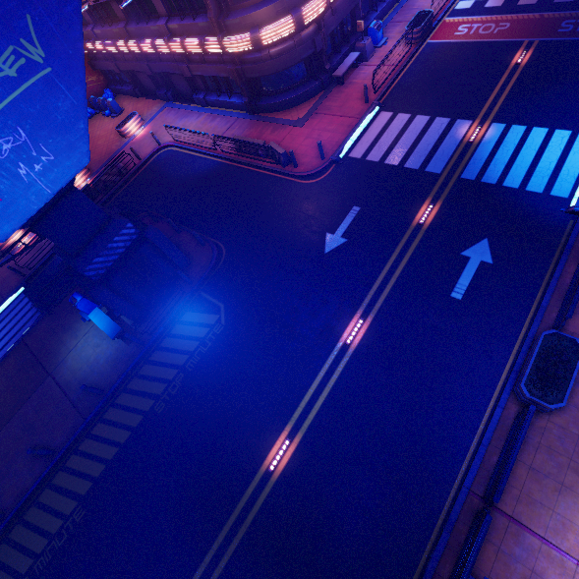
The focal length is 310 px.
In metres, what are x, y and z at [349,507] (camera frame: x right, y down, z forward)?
(1.80, 6.56, 9.48)

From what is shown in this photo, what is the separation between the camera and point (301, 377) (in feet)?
38.9

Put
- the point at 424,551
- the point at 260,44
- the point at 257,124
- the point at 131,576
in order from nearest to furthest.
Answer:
the point at 424,551 → the point at 131,576 → the point at 260,44 → the point at 257,124

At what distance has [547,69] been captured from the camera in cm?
1592

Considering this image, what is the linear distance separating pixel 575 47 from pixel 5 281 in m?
35.6

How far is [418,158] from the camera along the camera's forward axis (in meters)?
15.5

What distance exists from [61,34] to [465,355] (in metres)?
14.4

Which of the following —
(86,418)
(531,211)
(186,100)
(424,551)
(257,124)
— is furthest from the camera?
(186,100)

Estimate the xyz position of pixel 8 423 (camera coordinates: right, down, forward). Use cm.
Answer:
(-1323, 629, 1466)

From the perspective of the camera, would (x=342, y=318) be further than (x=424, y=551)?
Yes

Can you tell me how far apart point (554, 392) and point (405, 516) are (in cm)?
538

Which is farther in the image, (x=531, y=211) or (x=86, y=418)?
(x=86, y=418)

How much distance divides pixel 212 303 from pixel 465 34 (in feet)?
72.6

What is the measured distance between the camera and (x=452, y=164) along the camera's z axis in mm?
14711

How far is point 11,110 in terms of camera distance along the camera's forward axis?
288 inches

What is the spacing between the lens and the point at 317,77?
20155mm

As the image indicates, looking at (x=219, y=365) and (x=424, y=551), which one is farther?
(x=219, y=365)

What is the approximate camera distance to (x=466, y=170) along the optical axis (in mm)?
14317

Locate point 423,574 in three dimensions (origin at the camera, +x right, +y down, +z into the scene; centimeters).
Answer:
(350, 748, 830)

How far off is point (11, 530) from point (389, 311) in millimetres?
17098

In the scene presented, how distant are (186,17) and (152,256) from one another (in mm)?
15505

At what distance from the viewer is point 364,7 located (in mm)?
21794

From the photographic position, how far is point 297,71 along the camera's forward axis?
1963 centimetres
